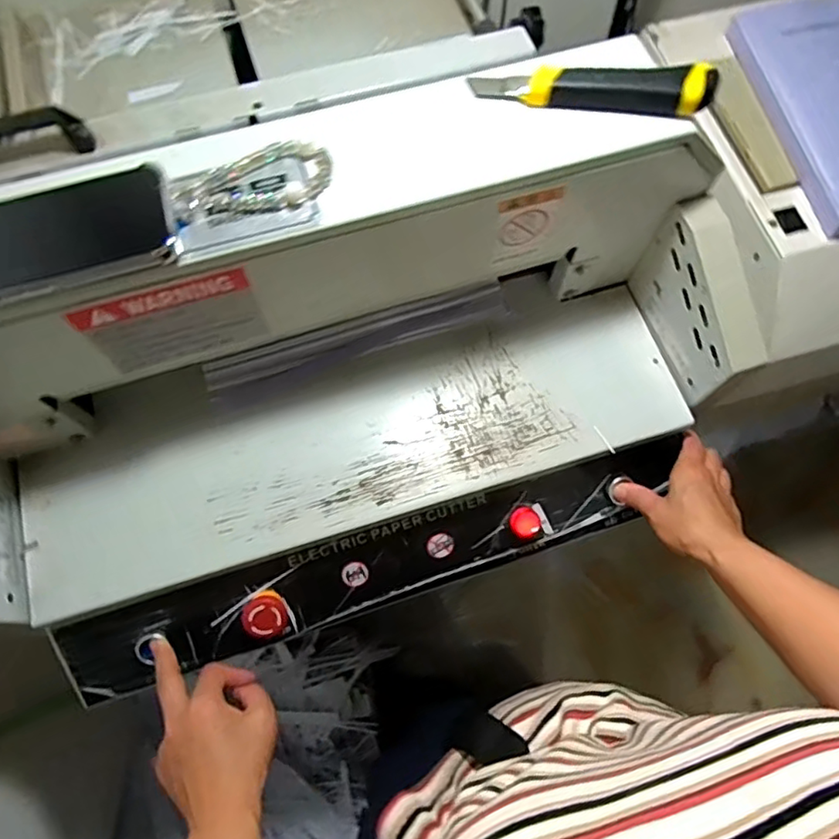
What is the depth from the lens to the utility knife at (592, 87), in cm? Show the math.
Edges: (473, 95), (716, 90)
Physical span parallel to the image plane ≈ 17.2 cm
Span in the image = √((716 − 473)² + (95 − 90)²) = 243 px
Focal length ≈ 590 px
Distance = focal length × physical span / span in the image = 590 × 17.2 / 243 = 41.8 cm
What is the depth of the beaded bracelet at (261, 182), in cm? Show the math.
Edges: (168, 191), (333, 168)
Physical span parallel to the image plane ≈ 11.1 cm
Span in the image = √((333 − 168)² + (191 − 168)²) = 167 px
Distance = focal length × physical span / span in the image = 590 × 11.1 / 167 = 39.2 cm
